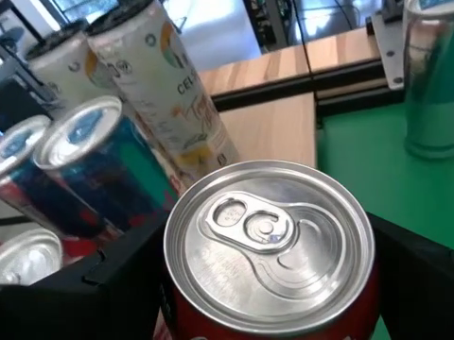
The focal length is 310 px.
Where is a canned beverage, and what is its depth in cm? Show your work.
Pixel: (269, 246)
Edge pixels: (164, 250), (375, 250)
Size in the image = 375 − 164 = 211 px
Physical size ≈ 5.5 cm
Depth = focal length × physical size / size in the image = 310 × 5.5 / 211 = 8.1 cm
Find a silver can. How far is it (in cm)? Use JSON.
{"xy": [26, 260], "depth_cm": 11.2}
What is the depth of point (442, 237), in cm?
22.4
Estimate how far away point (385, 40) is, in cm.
36.5
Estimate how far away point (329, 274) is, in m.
0.076
